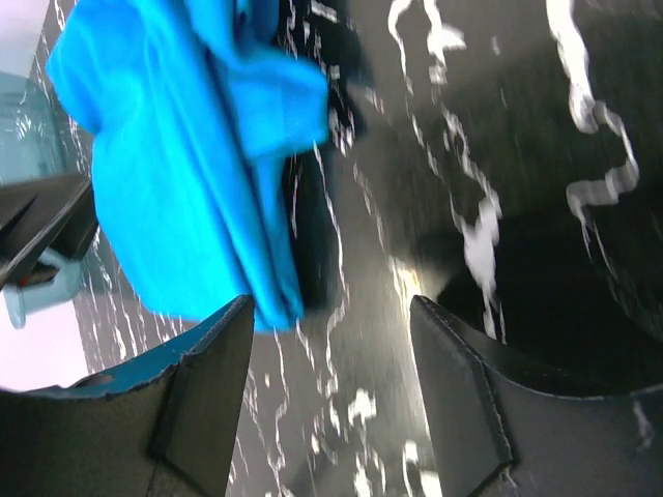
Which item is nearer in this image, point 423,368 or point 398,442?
point 423,368

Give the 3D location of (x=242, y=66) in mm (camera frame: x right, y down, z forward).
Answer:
(-36, -72, 156)

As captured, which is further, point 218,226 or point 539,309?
point 218,226

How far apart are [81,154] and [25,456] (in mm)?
529

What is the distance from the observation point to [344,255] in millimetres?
183

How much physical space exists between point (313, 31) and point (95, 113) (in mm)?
158

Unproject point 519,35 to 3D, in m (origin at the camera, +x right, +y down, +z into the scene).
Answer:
(0.053, -0.063, 0.116)

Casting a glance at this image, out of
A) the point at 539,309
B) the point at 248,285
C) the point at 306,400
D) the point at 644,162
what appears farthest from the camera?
the point at 306,400

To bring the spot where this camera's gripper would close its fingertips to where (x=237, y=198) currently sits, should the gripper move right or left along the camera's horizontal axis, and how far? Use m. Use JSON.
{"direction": "left", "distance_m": 0.041}

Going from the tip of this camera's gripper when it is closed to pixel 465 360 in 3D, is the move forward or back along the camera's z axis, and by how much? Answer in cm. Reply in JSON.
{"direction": "back", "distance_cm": 6.1}

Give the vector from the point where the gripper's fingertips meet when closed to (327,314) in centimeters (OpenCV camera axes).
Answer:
(-0.2, 1.1, 4.9)

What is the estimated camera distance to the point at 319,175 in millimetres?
187

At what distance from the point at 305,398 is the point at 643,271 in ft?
0.566

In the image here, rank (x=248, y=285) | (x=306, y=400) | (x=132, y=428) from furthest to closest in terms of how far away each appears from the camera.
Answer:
(x=306, y=400), (x=248, y=285), (x=132, y=428)

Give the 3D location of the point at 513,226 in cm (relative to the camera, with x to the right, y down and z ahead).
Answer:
(5.6, -0.8, 12.6)

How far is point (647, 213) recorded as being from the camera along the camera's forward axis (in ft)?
0.333

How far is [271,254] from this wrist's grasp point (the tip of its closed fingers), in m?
0.052

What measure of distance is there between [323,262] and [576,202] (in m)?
0.111

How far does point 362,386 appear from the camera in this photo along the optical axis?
0.190 metres

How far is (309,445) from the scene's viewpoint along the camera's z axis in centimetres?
22.9

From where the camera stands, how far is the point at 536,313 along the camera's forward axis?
12.6 centimetres

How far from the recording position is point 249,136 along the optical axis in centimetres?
17.6

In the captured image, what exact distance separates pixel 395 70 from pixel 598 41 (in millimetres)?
65

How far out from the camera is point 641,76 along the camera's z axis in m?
0.098

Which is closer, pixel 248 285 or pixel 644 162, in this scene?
pixel 644 162

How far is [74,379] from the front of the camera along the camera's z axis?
0.690 meters

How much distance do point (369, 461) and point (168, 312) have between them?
6.09 inches
